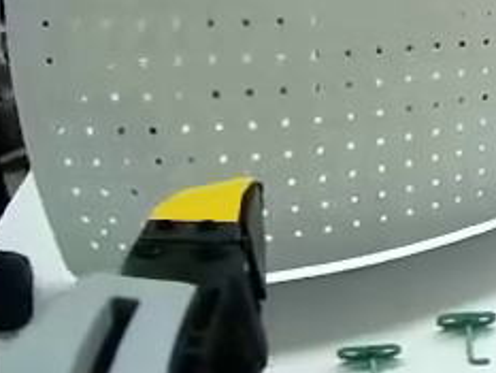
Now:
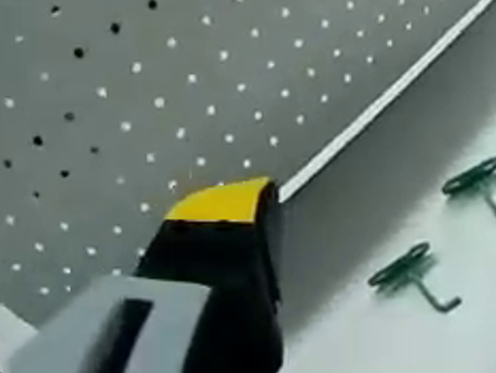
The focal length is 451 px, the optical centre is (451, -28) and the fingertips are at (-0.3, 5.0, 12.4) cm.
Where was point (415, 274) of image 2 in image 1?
[377, 365]
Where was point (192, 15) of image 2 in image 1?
[309, 112]
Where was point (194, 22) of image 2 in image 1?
[308, 117]
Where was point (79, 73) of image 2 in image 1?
[207, 107]
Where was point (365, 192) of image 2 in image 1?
[372, 300]
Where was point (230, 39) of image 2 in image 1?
[329, 142]
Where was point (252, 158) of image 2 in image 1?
[303, 232]
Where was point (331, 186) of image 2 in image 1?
[347, 284]
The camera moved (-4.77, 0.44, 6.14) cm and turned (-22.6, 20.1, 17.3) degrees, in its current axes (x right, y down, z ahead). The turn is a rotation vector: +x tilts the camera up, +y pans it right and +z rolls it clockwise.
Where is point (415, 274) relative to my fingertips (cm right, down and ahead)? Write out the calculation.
In image 1: (377, 365)
Lens distortion: too large to triangulate
Depth by eye ≈ 22.7 cm
Right of the camera ≈ -2.2 cm
Down from the camera ≈ 18.1 cm
Offset = (right, down, depth) - fingertips = (-2.2, 18.1, 22.7) - (-0.3, 5.0, 12.4) = (-1.9, 13.1, 10.3) cm
Between the fingers? no
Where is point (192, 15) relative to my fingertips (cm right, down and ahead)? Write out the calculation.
In image 1: (309, 112)
Lens distortion: too large to triangulate
Depth by eye ≈ 22.7 cm
Right of the camera ≈ -14.8 cm
Down from the camera ≈ 2.5 cm
Offset = (right, down, depth) - fingertips = (-14.8, 2.5, 22.7) - (-0.3, 5.0, 12.4) = (-14.5, -2.5, 10.3) cm
Between the fingers? no
